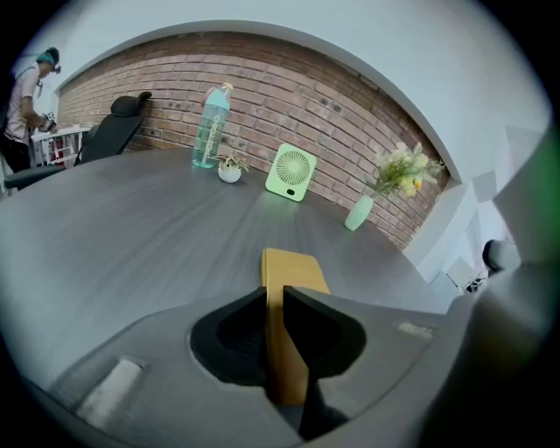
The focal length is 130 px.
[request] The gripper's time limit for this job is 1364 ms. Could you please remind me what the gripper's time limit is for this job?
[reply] 1364 ms
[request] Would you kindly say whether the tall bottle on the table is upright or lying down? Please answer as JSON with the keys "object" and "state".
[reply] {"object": "bottle", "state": "upright"}
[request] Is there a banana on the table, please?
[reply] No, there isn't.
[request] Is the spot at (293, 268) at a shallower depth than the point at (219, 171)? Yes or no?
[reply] yes
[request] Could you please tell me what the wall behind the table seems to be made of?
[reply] It seems to be made of reddish-brown bricks.
